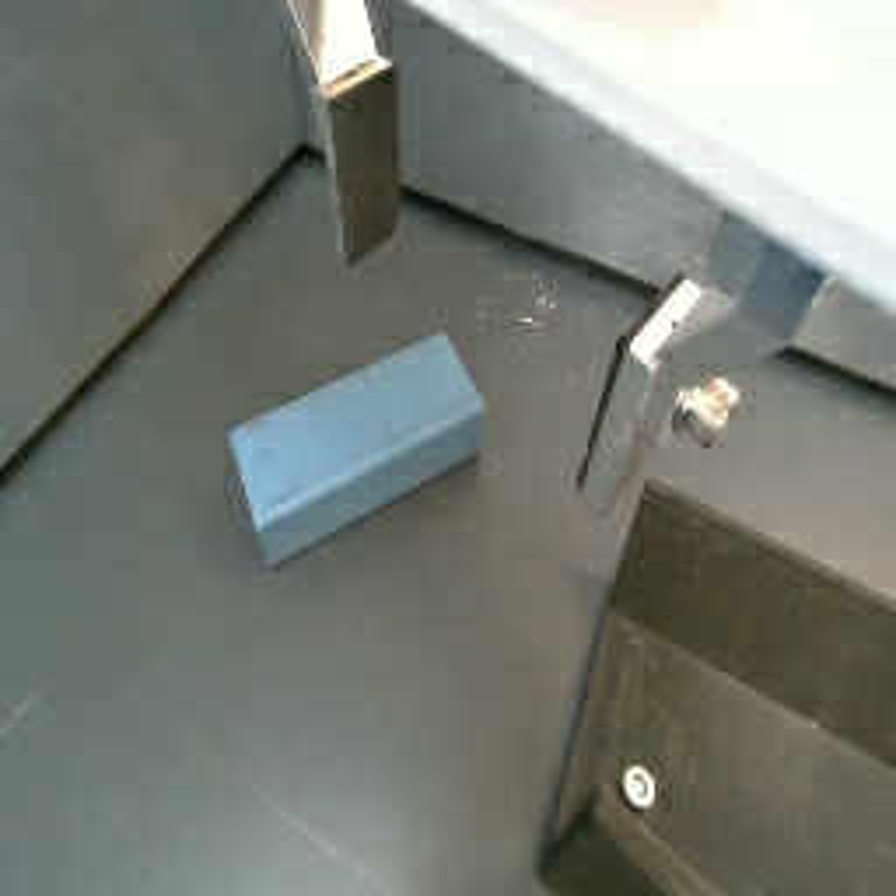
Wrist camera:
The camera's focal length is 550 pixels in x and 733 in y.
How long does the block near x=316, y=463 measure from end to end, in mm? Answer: 97 millimetres
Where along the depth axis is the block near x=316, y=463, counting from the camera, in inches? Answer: 8.6 inches
